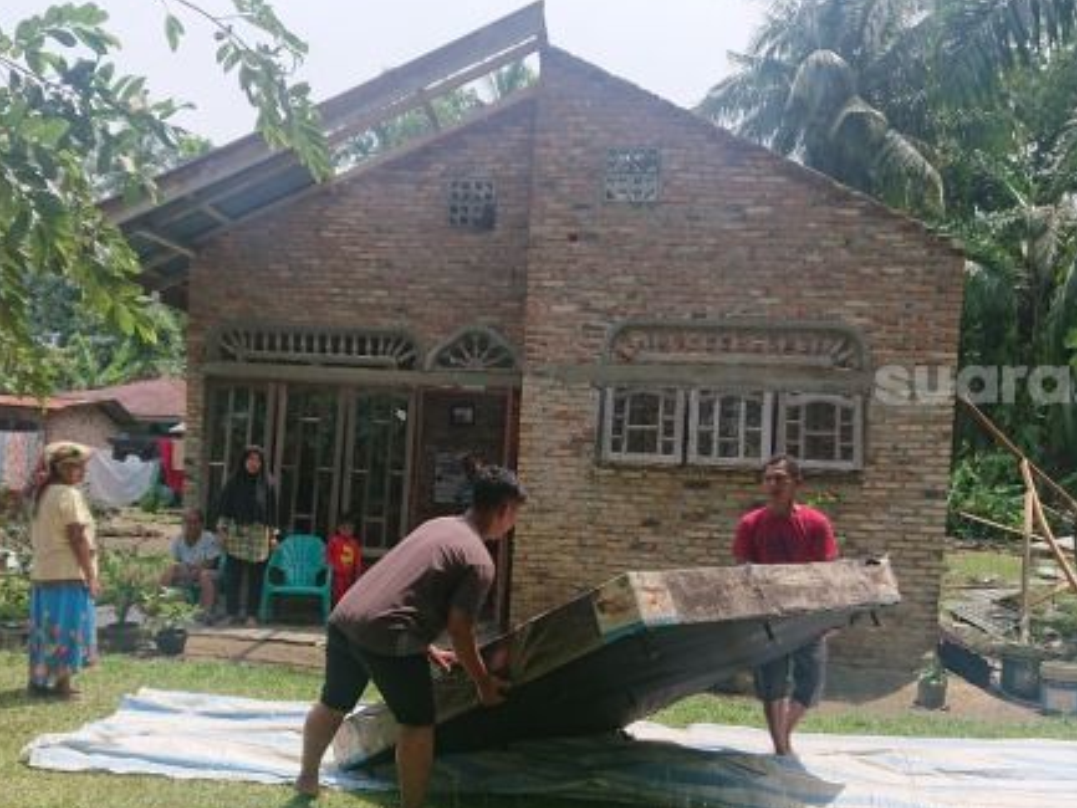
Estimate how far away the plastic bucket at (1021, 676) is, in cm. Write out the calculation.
Edge pixels: (1021, 645), (1021, 700)
Actual size: about 39.3 cm
Size in pixels = 700 - 645 = 55 px
Focal length: about 1210 px
Distance from the camera = focal length * actual size / size in pixels = 1210 * 39.3 / 55 = 864.6 cm
